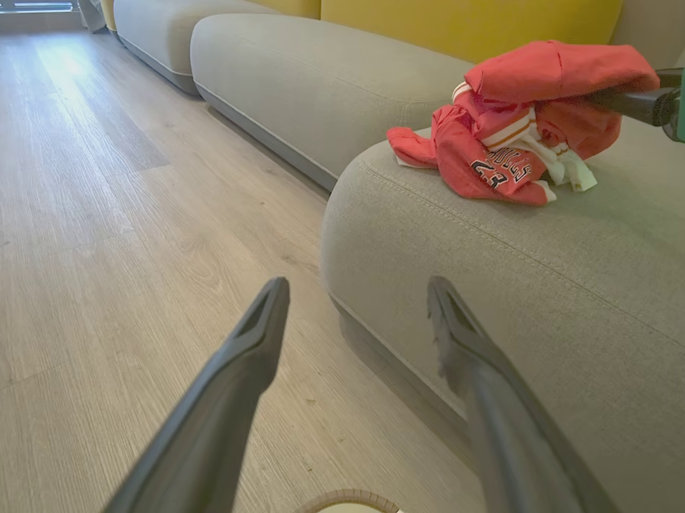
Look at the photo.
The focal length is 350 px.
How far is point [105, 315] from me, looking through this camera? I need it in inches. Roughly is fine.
Approximately 25 inches.

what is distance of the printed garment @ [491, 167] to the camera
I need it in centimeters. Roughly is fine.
Approximately 34 centimeters.

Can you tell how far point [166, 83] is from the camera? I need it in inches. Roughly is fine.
Approximately 68 inches.

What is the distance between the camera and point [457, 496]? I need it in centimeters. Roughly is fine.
Approximately 46 centimeters.

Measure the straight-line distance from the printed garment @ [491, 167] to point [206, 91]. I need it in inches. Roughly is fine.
Approximately 52 inches.

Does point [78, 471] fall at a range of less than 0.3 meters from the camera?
No.

